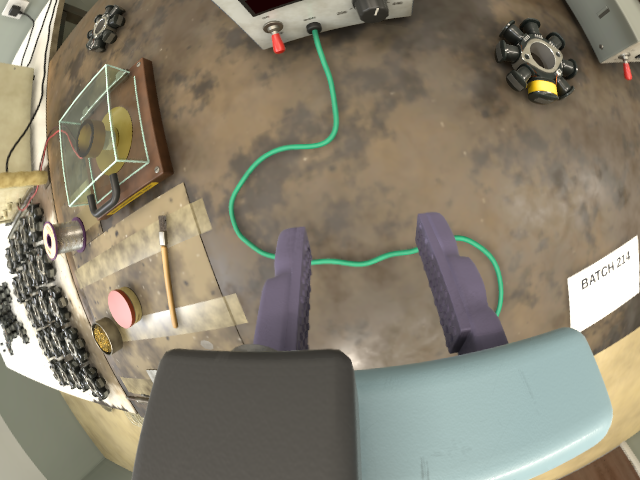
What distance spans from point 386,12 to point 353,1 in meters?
0.03

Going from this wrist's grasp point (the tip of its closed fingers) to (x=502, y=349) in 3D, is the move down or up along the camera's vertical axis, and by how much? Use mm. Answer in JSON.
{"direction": "down", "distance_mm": 25}

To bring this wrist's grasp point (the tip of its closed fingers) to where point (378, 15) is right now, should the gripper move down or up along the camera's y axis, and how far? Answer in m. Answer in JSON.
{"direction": "up", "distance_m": 0.177}

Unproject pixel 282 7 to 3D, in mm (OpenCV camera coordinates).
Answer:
(-30, -184, 165)

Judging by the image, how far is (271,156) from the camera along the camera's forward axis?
0.838 ft

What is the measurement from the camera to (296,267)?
9.7 cm

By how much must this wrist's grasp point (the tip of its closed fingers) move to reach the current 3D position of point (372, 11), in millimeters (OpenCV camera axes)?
(45, -175, 42)

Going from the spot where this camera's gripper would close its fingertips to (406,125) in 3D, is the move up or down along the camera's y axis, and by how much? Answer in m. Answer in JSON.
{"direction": "up", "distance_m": 0.101}

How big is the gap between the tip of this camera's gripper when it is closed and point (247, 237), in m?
0.17

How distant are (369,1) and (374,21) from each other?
0.071 feet

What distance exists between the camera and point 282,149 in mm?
247

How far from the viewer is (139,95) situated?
25.8 cm

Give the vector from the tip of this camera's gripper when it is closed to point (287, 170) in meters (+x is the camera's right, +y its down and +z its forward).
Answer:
(-0.026, -0.065, 0.136)

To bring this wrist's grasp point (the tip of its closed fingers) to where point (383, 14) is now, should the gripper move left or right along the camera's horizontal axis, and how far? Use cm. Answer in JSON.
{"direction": "right", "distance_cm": 5.4}

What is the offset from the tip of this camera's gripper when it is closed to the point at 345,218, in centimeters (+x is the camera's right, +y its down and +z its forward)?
(2.7, -1.9, 13.1)

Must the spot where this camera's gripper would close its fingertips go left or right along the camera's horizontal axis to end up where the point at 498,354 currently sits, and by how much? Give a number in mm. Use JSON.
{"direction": "right", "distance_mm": 43}

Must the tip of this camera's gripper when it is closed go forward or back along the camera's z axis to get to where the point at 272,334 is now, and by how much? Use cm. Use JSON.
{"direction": "back", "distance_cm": 4.2}

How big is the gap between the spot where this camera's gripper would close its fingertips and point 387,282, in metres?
0.15

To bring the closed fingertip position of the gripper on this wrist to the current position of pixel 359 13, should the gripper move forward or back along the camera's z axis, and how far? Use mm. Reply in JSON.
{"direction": "forward", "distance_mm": 48}

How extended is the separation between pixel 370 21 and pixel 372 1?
2.1 cm
